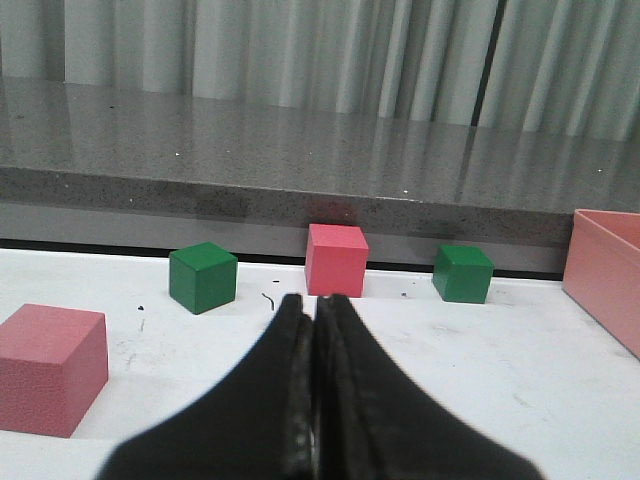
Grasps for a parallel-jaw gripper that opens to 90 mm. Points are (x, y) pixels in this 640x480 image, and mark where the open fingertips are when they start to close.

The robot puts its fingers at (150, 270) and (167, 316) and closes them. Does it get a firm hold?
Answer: No

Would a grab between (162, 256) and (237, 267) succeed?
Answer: No

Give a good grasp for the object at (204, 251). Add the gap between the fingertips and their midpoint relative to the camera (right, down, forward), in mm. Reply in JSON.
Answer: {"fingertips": [[160, 278], [243, 288]], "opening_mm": 82, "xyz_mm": [-118, 65, 487]}

